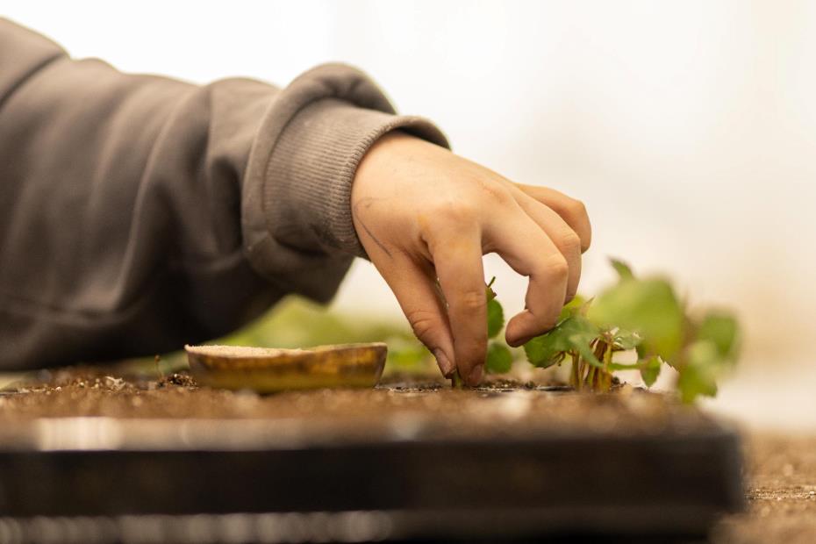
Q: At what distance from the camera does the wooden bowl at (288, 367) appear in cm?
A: 48.7
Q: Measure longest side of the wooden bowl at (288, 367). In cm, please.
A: 7.8
